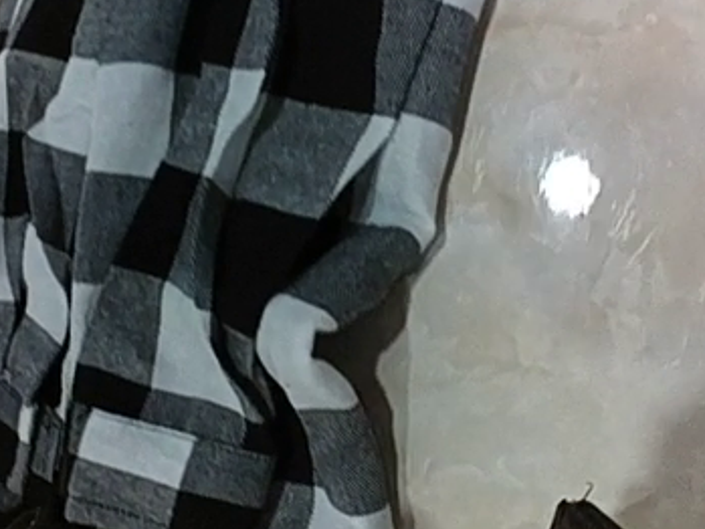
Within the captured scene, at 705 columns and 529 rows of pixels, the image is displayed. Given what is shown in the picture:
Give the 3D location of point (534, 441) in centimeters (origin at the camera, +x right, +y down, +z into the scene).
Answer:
(5.5, 5.4, 20.0)

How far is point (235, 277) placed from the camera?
0.21m

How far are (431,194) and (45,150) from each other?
0.479ft

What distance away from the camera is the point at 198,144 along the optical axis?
0.22 m

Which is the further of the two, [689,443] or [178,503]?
[178,503]

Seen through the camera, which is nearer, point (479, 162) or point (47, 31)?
point (479, 162)

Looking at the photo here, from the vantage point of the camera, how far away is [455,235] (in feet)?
0.70

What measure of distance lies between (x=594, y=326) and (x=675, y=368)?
0.091ft

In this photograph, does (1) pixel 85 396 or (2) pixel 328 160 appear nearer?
(2) pixel 328 160

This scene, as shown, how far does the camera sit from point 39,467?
0.24m

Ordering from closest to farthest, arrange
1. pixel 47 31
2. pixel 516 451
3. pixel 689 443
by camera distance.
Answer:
1. pixel 689 443
2. pixel 516 451
3. pixel 47 31

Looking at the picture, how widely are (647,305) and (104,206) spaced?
0.18 m

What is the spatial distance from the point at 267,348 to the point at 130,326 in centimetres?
5.6

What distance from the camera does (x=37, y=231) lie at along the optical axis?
0.24m

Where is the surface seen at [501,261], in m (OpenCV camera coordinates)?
(0.046, -0.001, 0.208)

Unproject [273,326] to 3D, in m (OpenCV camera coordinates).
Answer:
(-0.023, 0.018, 0.201)

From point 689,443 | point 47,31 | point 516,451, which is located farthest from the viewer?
point 47,31

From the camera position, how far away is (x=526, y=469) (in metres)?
0.20

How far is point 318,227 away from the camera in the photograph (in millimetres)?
207

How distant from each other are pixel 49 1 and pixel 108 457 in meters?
0.18

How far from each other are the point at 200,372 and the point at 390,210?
0.08 metres

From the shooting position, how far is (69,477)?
219mm

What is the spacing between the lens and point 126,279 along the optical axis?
226 mm
